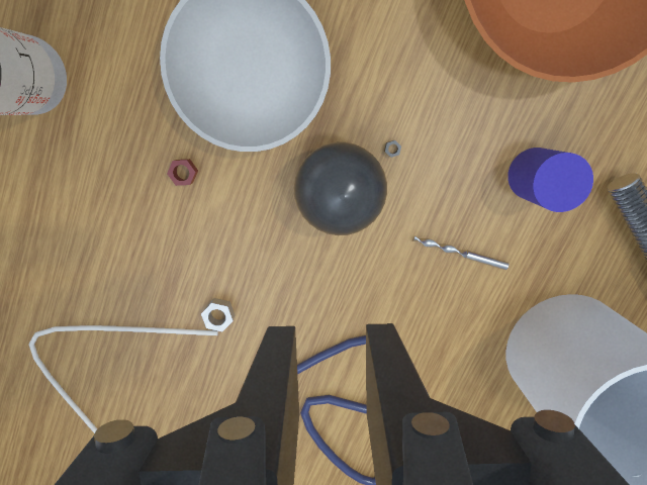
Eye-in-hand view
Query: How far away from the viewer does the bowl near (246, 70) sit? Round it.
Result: ~31 centimeters
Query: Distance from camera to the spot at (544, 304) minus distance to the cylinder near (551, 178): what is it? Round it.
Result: ~6 centimeters
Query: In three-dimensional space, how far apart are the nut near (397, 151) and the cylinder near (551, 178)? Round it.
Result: ~9 centimeters
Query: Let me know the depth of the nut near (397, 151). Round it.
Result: ~32 centimeters
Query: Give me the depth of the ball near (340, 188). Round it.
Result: ~28 centimeters
